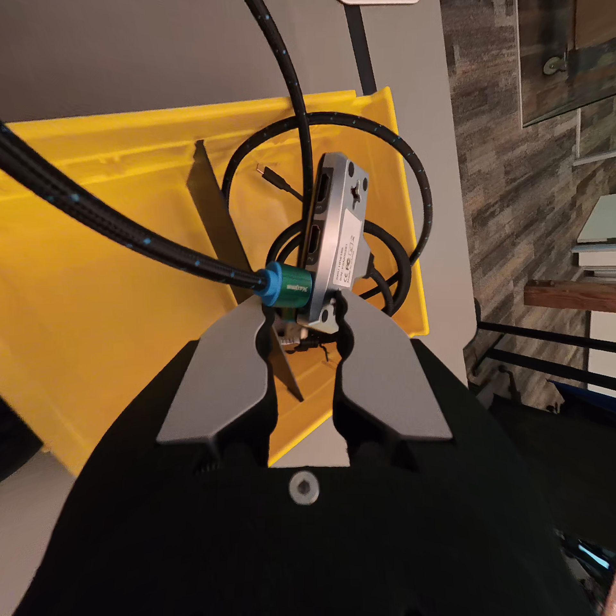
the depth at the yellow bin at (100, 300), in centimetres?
19.6 cm

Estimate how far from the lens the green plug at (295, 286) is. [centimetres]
11.6 cm

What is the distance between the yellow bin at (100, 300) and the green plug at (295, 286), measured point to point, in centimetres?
17.2 cm

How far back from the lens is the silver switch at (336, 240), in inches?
5.2 in

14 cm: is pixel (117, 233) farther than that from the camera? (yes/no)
no

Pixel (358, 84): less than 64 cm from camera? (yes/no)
yes

